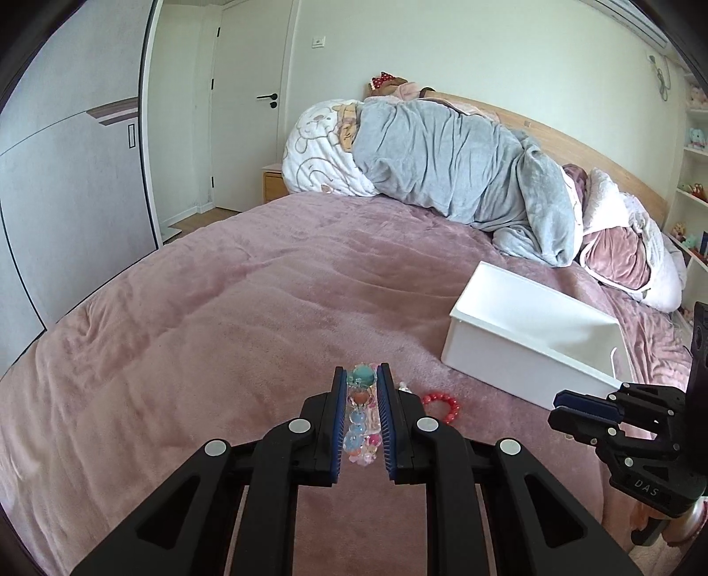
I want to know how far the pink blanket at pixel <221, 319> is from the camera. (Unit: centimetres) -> 36.4
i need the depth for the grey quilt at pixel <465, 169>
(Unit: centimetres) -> 76.9
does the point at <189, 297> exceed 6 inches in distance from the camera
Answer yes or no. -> Yes.
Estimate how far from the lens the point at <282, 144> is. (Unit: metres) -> 1.618
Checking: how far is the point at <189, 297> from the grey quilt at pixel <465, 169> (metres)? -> 0.861
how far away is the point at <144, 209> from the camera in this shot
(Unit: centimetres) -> 115.3
